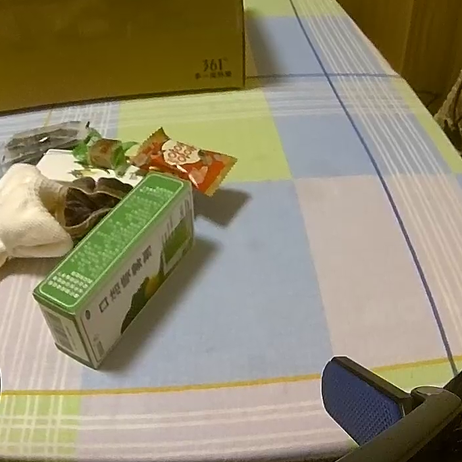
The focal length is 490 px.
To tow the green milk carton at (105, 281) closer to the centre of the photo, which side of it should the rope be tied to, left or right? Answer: right
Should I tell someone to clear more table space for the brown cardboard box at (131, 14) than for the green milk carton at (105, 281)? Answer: yes
